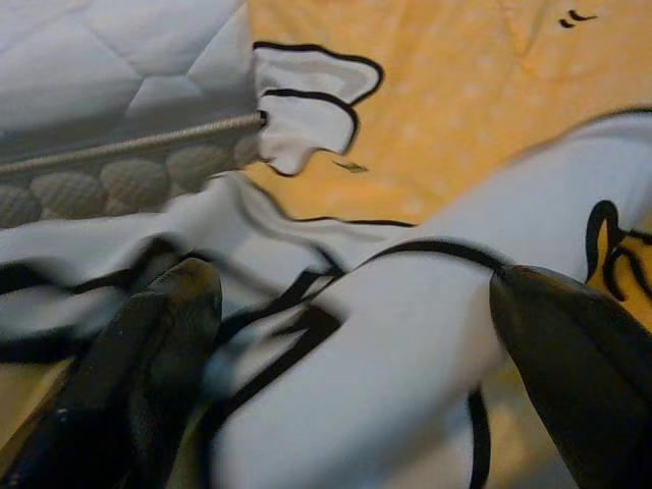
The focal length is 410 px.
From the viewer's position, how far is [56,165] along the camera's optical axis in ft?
1.27

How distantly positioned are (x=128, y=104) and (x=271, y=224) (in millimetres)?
261

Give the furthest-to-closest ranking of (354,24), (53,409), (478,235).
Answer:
1. (354,24)
2. (478,235)
3. (53,409)

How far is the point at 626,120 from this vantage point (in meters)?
0.14

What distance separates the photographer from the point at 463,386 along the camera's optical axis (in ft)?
0.31

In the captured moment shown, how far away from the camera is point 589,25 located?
0.27m

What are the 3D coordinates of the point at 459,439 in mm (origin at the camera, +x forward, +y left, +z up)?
(106, -34, -50)

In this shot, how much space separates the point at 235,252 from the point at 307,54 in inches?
9.01

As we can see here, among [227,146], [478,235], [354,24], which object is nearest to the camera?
[478,235]

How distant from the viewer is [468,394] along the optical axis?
3.85 inches

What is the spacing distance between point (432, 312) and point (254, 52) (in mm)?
307

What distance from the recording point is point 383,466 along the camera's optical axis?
9.2 centimetres

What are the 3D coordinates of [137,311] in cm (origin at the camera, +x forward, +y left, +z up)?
(7.3, 3.3, -1.2)

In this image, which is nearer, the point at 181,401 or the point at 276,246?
the point at 181,401

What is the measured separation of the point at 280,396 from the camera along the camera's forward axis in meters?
0.09

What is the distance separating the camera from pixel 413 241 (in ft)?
0.39

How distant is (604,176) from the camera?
0.416 feet

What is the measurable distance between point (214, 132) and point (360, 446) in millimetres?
354

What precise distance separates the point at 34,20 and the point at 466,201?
1.304 ft

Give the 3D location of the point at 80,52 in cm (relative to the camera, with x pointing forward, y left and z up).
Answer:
(34.1, 20.0, 15.5)

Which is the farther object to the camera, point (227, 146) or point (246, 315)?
point (227, 146)

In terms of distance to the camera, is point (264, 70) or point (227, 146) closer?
point (264, 70)

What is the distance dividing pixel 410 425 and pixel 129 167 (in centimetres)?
39.3
